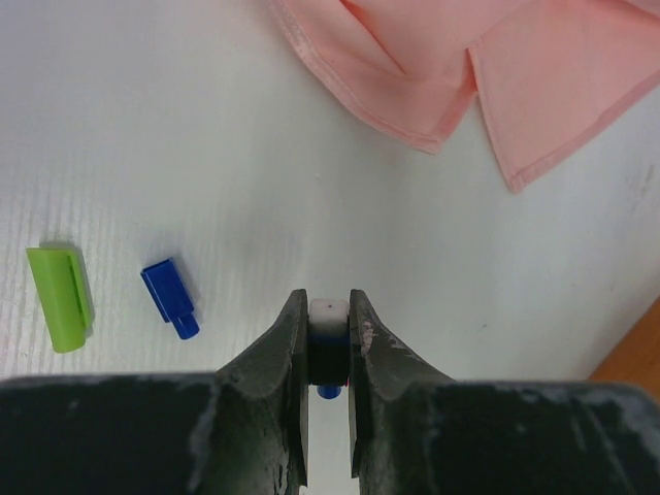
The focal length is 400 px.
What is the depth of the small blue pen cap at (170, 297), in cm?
16.8
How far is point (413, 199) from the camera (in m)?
0.205
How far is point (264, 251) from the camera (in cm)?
18.3
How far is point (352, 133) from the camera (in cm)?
18.9
